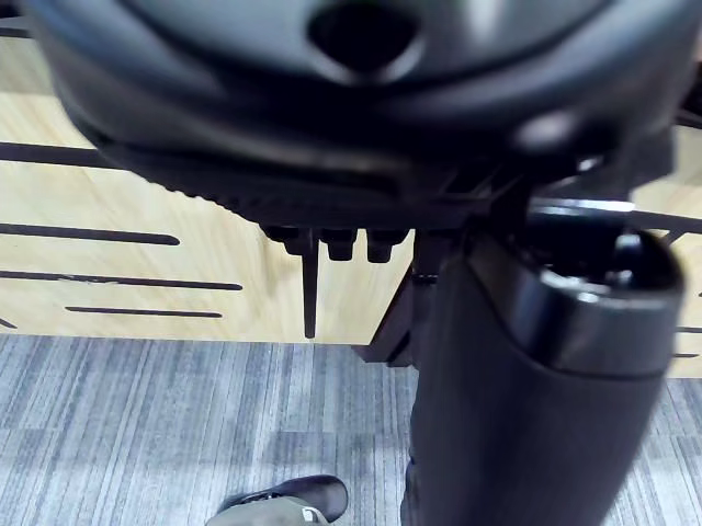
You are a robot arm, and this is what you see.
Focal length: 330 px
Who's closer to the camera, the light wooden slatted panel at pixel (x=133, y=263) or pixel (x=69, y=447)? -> light wooden slatted panel at pixel (x=133, y=263)
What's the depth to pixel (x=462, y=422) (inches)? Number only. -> 2.4
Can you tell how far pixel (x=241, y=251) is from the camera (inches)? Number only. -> 12.4
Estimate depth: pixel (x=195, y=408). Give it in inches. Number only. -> 23.0
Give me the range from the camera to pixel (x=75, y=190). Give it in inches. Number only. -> 9.5
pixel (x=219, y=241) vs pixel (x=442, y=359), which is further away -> pixel (x=219, y=241)
